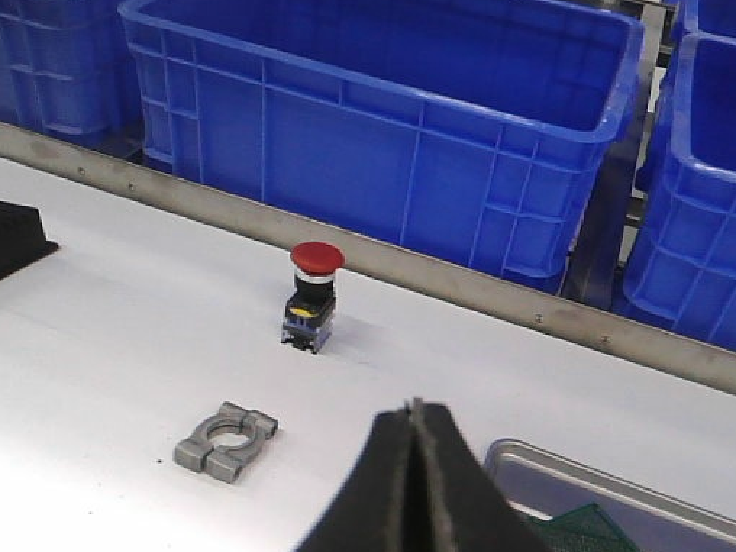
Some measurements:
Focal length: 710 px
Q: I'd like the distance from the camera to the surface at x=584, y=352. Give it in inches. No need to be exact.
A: About 23in.
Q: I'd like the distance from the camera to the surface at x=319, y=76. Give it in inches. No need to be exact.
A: About 22in.
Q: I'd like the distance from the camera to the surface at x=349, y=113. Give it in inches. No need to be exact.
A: About 23in.
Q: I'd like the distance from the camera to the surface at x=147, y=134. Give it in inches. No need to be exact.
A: About 27in.
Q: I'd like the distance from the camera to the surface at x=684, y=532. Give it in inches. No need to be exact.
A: About 17in.
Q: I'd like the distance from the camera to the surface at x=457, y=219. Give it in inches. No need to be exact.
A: About 24in.
